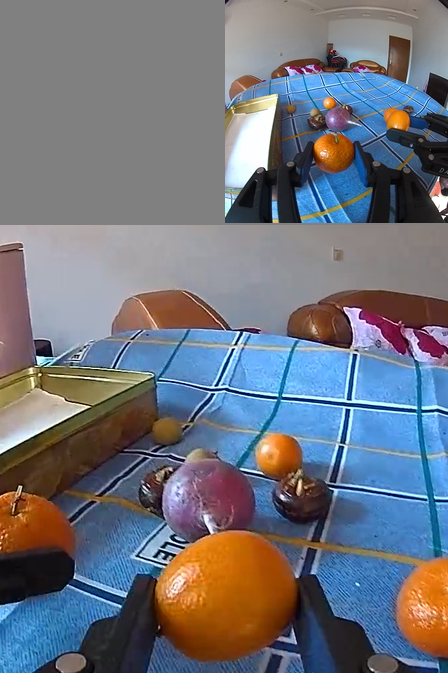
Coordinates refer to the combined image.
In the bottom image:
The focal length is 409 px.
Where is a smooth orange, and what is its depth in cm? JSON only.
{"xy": [226, 604], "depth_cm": 9.8}
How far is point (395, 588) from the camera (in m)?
0.202
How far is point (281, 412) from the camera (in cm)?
42.9
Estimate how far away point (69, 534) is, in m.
0.162
